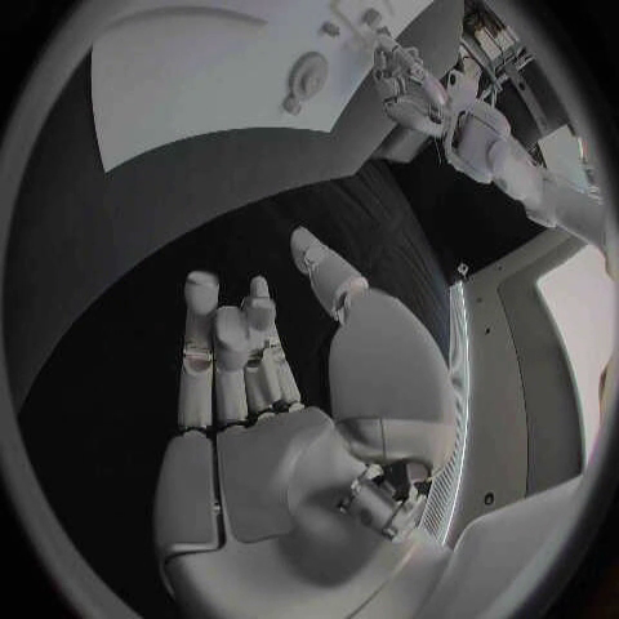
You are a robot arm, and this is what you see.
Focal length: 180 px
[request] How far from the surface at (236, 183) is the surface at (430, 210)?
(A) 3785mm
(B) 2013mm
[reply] A
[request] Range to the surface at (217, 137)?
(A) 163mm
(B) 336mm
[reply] A
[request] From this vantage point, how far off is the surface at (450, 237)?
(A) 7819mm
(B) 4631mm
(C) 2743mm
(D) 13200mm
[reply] C
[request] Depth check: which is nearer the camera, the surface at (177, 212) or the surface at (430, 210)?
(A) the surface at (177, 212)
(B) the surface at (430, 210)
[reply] A
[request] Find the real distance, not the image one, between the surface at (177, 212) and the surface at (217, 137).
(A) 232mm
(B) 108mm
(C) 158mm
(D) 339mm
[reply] B
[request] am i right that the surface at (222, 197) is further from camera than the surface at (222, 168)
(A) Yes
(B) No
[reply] A
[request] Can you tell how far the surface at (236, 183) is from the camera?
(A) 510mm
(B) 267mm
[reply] B
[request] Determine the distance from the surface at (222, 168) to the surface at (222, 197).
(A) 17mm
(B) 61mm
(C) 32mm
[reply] B
